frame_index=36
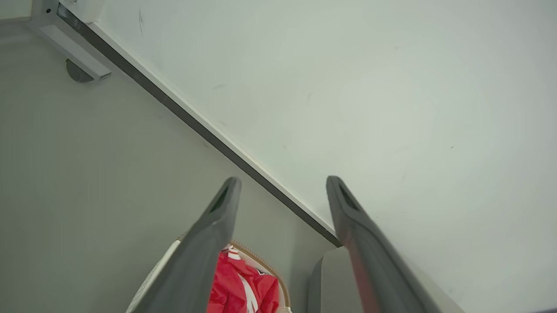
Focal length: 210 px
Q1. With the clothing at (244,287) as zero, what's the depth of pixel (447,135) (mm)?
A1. Along the viewing axis, pixel (447,135) lies beyond the clothing at (244,287) by 211 millimetres.

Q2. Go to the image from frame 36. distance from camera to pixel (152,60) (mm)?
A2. From the lens, pixel (152,60) is about 630 millimetres away.

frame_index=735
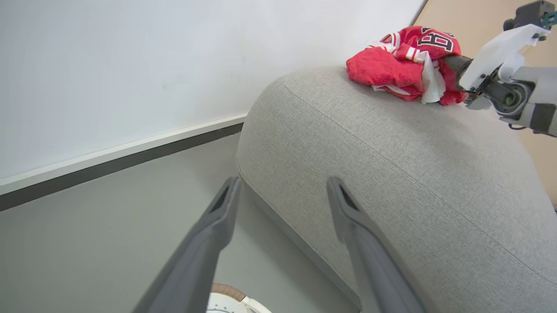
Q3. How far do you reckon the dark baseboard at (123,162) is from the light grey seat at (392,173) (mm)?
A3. The dark baseboard at (123,162) and the light grey seat at (392,173) are 582 millimetres apart.

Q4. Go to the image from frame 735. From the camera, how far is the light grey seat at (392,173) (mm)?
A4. The depth at the light grey seat at (392,173) is 288 millimetres.

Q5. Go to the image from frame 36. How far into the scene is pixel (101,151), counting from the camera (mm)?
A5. Measured from the camera, pixel (101,151) is 496 millimetres away.

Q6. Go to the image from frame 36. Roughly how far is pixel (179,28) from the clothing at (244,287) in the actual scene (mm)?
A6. The vector from pixel (179,28) to the clothing at (244,287) has a length of 663 millimetres.

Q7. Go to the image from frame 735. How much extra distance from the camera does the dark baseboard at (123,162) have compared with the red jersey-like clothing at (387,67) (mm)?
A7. From the viewpoint, the dark baseboard at (123,162) is farther than the red jersey-like clothing at (387,67) by approximately 164 millimetres.

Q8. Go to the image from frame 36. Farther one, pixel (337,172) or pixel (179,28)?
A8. Depth comparison of pixel (337,172) and pixel (179,28): the farther is pixel (337,172).

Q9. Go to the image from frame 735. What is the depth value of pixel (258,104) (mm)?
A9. Pixel (258,104) has a depth from the camera of 399 millimetres.

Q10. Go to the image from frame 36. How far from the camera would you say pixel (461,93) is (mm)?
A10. The photo places pixel (461,93) at a depth of 547 millimetres.

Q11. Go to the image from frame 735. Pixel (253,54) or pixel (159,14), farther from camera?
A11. Measured from the camera, the farther of pixel (253,54) and pixel (159,14) is pixel (253,54).

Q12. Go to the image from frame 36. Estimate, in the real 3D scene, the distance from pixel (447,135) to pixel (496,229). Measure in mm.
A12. A straight line from pixel (447,135) to pixel (496,229) would be 518 millimetres long.

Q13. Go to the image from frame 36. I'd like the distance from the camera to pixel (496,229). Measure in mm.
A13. The depth of pixel (496,229) is 792 millimetres.

